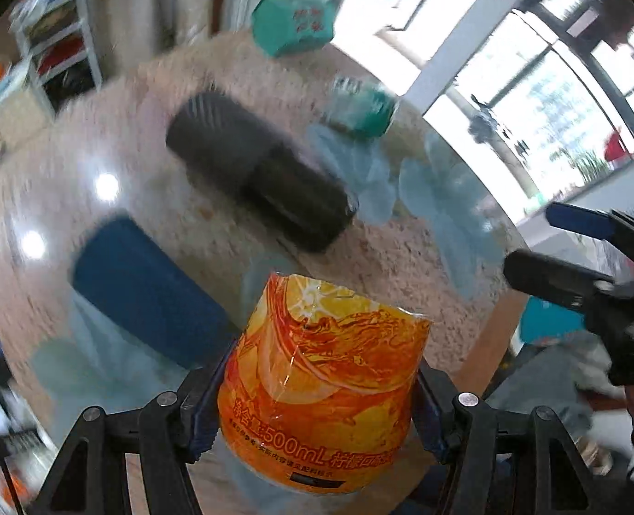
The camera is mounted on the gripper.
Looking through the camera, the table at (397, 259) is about 11.6 in away.
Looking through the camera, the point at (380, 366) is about 2.9 in away.
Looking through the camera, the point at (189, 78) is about 11.8 in away.
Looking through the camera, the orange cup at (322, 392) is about 2.7 in away.
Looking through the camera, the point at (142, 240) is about 6.9 in away.
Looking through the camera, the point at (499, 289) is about 13.0 in away.
